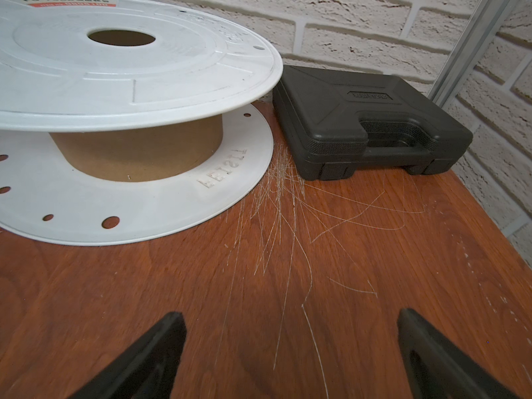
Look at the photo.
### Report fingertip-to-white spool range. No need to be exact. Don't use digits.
Nineteen centimetres

